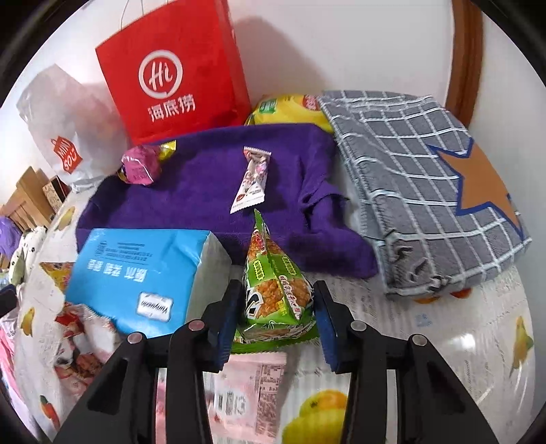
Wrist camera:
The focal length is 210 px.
How far is the yellow bag at (289,109) from where the picture was taken, in cm? Number only.
29.6

How far is the purple towel at (204,191) from where the picture was taken, in cm? Number only.
25.2

How far is the slim white snack at (253,177) from where the picture was taken, in cm? Number only.
22.5

How far is the grey checked box at (427,188) from where the picture was taken, in cm? Number only.
19.1

How far is the green snack packet at (276,290) from where the picture was taken, in cm? Number only.
9.5

How far is pixel (168,332) from where the picture was taken, in cm? Number only.
10.0

Distance of the pink-purple snack at (140,164) from the lens, in cm? Number only.
23.4

